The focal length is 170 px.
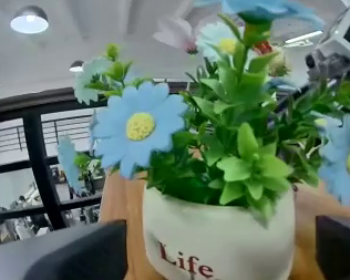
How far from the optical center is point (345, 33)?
0.264 feet

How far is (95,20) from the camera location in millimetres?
4101

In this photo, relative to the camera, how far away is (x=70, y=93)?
558 millimetres

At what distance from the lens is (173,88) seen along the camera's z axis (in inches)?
25.62

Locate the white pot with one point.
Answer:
(218,246)

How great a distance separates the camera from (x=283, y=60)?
37.9 centimetres

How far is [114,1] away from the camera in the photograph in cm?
345.5

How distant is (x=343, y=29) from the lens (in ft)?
0.266

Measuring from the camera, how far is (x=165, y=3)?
3.577m
